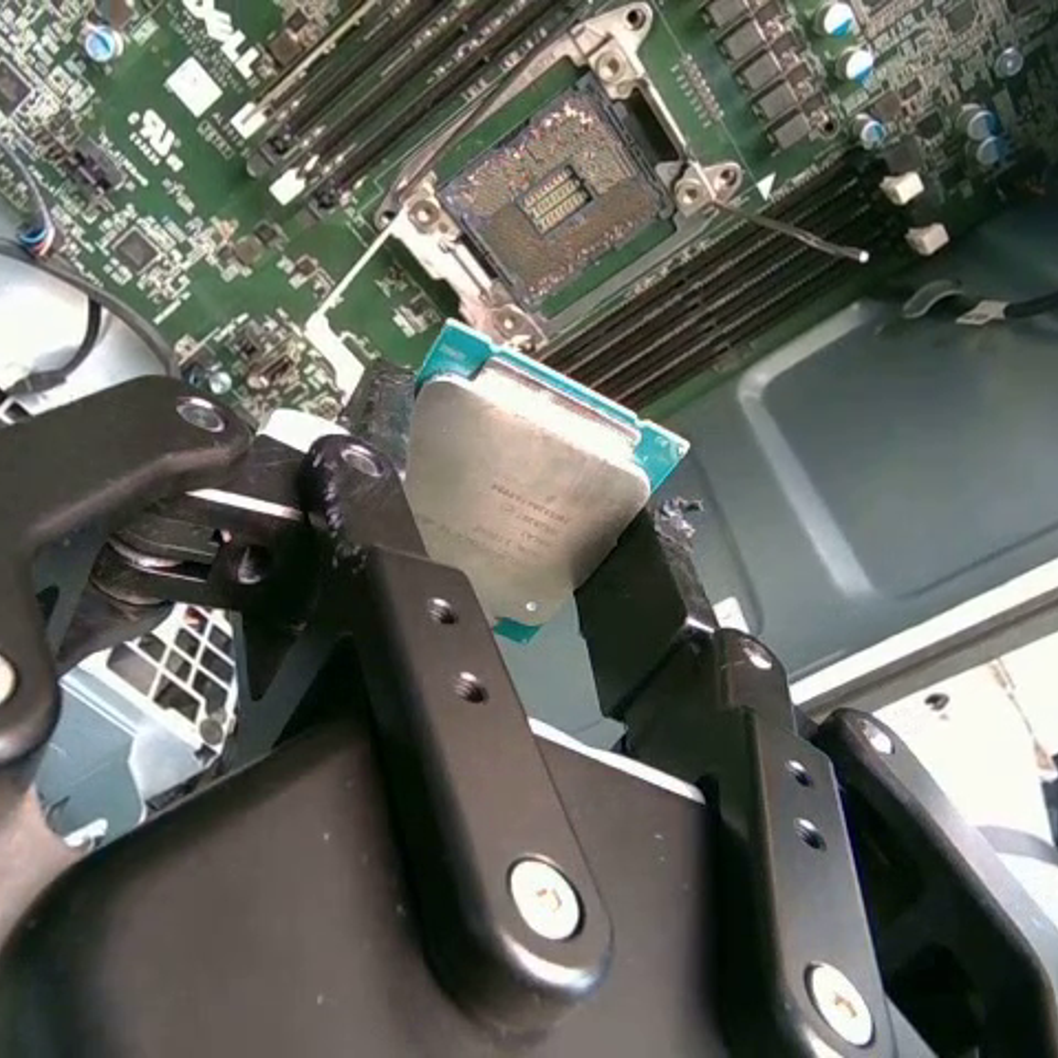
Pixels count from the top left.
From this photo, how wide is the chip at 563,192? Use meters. Around 0.058m
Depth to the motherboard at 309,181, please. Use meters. Around 0.274m
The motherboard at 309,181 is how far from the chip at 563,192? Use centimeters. Around 8.0cm
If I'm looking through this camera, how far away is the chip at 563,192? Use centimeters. Around 27.8cm
